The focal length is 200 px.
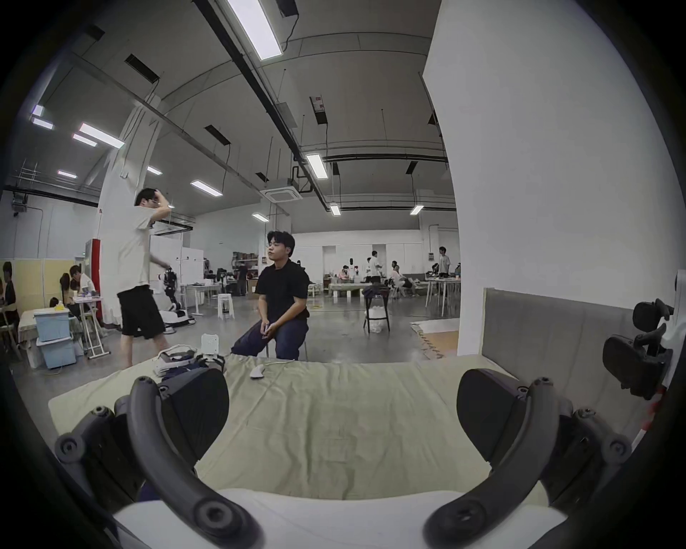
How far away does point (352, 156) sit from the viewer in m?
4.398

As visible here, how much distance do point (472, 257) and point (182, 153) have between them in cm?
807.5

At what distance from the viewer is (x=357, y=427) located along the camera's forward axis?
525mm

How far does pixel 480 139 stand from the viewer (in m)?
0.886

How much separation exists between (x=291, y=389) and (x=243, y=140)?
707.7 centimetres

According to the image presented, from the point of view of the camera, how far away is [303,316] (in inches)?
60.86

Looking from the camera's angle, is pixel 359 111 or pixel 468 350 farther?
pixel 359 111

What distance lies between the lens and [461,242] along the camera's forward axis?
1.398 m

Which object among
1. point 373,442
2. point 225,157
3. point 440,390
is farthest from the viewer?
point 225,157

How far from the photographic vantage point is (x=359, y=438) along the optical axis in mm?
474

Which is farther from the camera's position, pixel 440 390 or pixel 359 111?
pixel 359 111

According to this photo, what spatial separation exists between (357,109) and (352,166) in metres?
2.982

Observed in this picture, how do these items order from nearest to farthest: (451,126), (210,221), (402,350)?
(451,126), (402,350), (210,221)

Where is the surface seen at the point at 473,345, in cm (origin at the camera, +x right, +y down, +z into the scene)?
(91.0, 49.1, 117.8)

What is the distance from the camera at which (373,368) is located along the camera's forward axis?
3.132ft

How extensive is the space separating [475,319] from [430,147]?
6.668m

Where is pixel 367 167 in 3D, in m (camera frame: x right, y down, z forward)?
(0.962, -4.303, 7.356)

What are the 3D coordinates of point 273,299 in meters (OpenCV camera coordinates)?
(-0.548, 0.189, 1.540)

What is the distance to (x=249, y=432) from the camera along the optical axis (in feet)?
1.528

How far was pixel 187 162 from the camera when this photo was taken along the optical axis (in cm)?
508.7

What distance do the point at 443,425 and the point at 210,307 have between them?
21.245 ft

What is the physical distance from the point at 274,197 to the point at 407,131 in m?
4.627

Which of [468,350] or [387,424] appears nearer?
[387,424]
